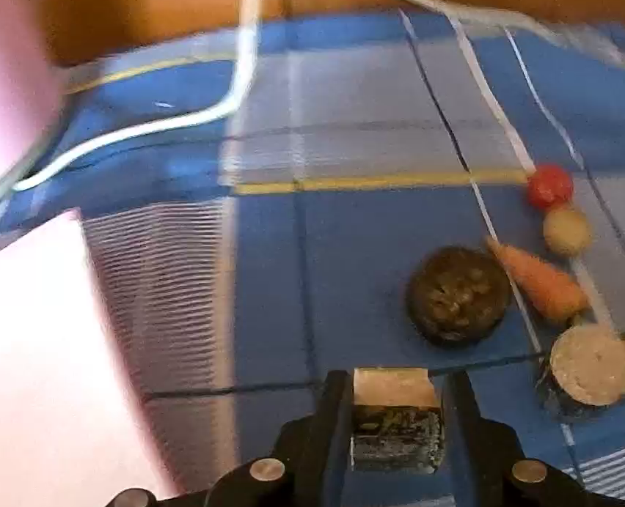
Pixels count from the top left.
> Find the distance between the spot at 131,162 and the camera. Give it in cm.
25.6 cm
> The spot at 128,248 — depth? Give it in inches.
8.5 in
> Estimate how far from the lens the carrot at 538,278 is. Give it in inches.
7.0 in
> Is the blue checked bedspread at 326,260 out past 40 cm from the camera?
Nope
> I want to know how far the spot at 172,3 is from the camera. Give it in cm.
35.1 cm
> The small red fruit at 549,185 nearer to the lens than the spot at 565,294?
Nope
